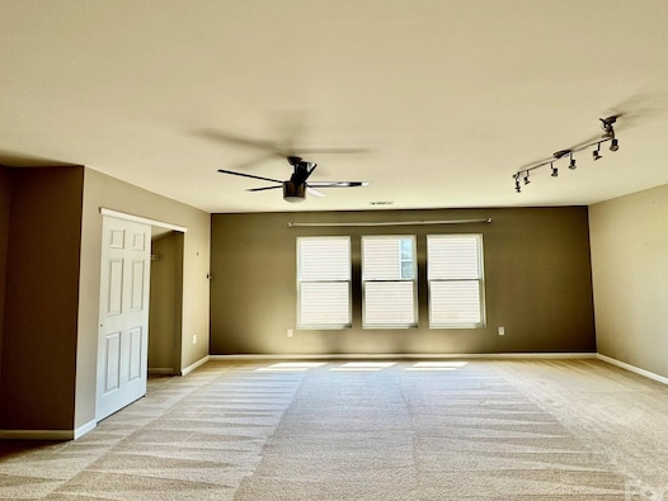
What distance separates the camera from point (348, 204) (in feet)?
17.9

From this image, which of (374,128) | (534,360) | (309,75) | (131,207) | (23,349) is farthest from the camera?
(534,360)

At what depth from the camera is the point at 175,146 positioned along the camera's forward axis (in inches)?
116

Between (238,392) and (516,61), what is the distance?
421 cm

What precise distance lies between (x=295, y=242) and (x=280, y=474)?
13.0ft

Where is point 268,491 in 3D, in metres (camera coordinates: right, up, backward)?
(-0.41, -1.55, -2.37)

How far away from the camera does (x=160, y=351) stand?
5340 mm

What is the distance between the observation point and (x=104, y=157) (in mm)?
3202

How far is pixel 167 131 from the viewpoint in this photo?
2.62 metres

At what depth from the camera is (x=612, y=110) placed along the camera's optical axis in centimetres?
220

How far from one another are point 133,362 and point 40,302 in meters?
1.25

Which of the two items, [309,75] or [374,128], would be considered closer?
[309,75]

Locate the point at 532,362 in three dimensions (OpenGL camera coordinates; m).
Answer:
(3.05, -1.71, -5.47)

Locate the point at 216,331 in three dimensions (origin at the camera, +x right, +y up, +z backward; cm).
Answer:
(-192, -134, -611)

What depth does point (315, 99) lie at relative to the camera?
6.89 ft

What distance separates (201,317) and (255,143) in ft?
12.6

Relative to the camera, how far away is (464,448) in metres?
2.84

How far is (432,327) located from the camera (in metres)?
5.88

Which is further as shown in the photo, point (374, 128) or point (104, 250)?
point (104, 250)

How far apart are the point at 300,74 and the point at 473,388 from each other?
12.9 ft

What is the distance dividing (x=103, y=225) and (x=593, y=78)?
411cm

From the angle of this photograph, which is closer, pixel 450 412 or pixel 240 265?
pixel 450 412

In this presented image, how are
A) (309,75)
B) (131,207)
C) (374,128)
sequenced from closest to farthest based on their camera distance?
(309,75)
(374,128)
(131,207)
